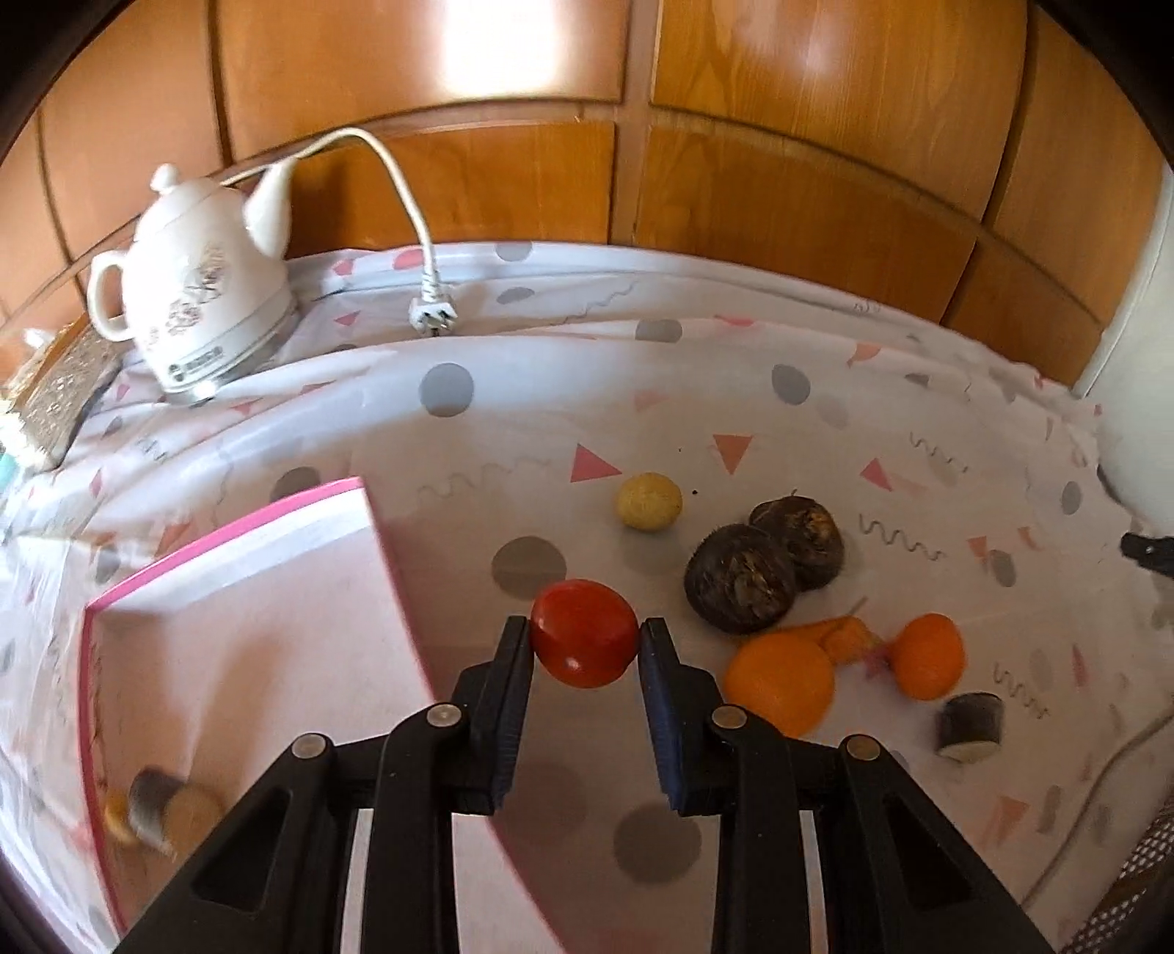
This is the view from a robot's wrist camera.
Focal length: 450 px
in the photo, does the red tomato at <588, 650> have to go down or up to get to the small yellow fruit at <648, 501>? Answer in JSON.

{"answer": "up"}

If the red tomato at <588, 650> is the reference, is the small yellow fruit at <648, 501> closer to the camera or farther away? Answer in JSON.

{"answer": "farther"}

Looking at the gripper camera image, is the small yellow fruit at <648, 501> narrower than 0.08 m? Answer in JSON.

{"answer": true}

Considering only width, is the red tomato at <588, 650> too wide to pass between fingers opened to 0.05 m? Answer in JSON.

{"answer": false}

